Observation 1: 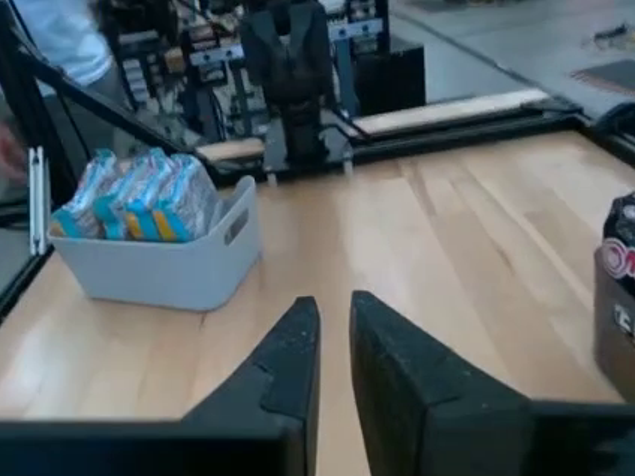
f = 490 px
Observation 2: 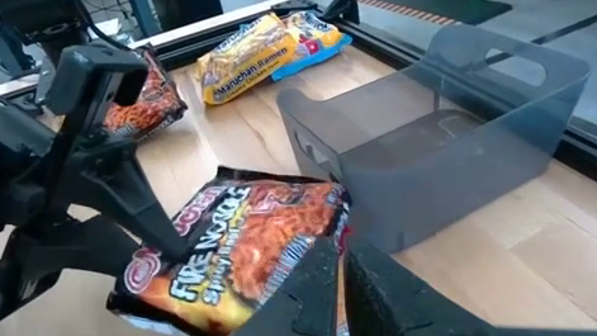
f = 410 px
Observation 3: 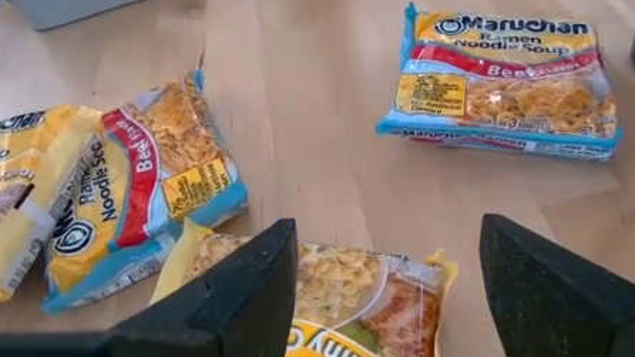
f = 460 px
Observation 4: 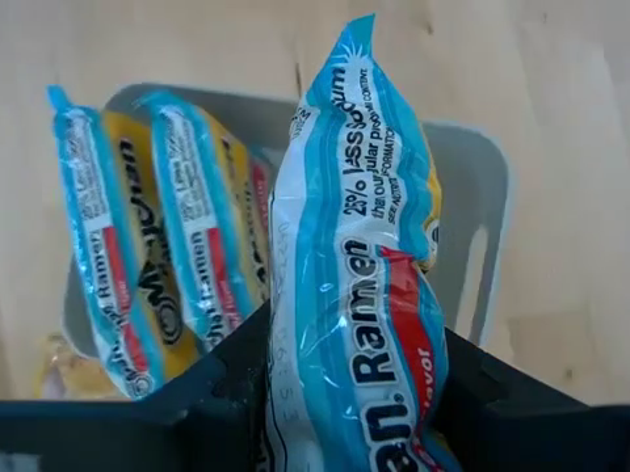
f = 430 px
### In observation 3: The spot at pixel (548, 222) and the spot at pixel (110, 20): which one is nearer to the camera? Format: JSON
{"result": "spot at pixel (548, 222)"}

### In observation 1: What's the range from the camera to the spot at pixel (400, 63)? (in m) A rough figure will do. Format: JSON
{"result_m": 2.3}

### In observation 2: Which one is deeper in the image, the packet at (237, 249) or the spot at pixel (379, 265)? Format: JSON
{"result": "packet at (237, 249)"}

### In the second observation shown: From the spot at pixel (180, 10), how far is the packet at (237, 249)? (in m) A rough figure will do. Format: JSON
{"result_m": 2.5}

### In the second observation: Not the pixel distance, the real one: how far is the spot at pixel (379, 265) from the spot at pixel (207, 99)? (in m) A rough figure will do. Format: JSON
{"result_m": 0.4}

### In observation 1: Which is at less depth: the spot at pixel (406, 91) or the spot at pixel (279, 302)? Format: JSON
{"result": "spot at pixel (279, 302)"}

